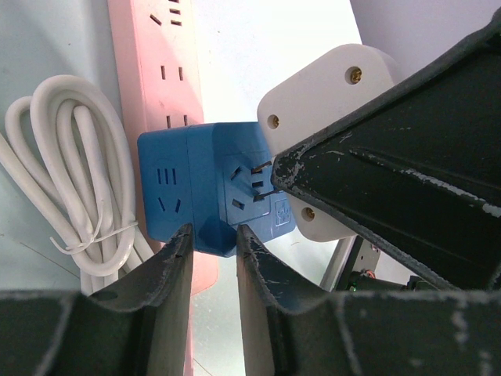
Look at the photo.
If the image is cropped to the columns between its right edge and the blue cube socket's center, is the white power strip seen at (345, 78)'s center inside the crop?

yes

In standard image coordinates, is the x value of the white power strip seen at (345, 78) less than half the image width?

no

If your eyes travel down the frame, which of the pink power strip seen at (152, 23) or the blue cube socket is the final one they meet?

the blue cube socket

